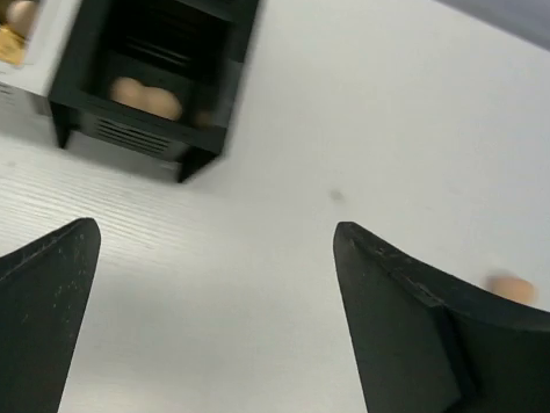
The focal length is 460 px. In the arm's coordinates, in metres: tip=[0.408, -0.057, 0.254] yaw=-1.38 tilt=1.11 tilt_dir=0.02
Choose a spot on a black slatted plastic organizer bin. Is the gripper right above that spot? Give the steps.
Black slatted plastic organizer bin: pixel (161, 29)
Where the gripper would land: (133, 251)
Error right in the picture ≈ 0.001 m
Error up in the picture ≈ 0.147 m
Picture right, in the arm's axes = (cos(yaw), sin(yaw)) = (cos(-1.38), sin(-1.38)) = (0.190, -0.982)
Picture up, in the arm's axes = (-sin(yaw), cos(yaw)) = (0.982, 0.190)
Move = error right · picture right + error up · picture up = 0.001 · (0.190, -0.982) + 0.147 · (0.982, 0.190) = (0.145, 0.027) m
Goal = tip + move = (0.408, -0.057) + (0.145, 0.027) = (0.553, -0.030) m
Distance to move = √(0.145² + 0.027²) = 0.147 m
Lined up (within 0.02 m)? 0.147 ≥ 0.02, so no
